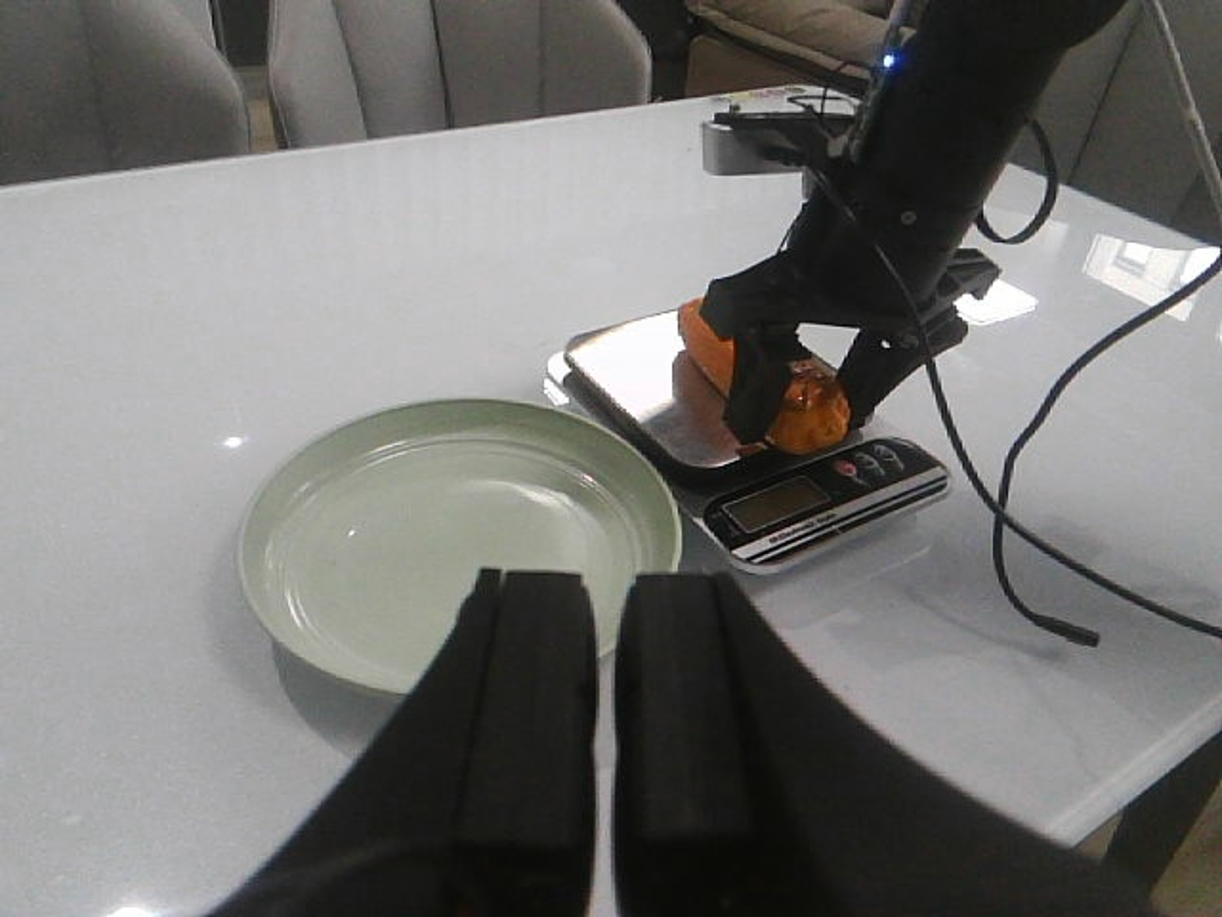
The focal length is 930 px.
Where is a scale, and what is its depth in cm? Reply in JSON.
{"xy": [774, 507], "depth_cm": 46.0}
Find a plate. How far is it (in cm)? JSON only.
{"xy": [371, 535], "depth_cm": 44.6}
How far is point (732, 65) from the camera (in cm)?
190.4
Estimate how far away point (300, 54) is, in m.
1.050
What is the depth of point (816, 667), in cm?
41.4
